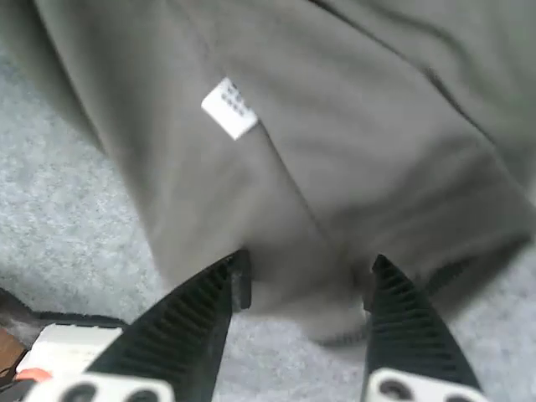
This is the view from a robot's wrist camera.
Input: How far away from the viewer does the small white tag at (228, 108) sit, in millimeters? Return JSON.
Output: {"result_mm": 144}
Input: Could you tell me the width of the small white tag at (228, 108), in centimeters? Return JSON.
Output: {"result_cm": 1.4}
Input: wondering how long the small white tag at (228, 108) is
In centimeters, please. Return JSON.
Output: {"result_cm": 2.0}
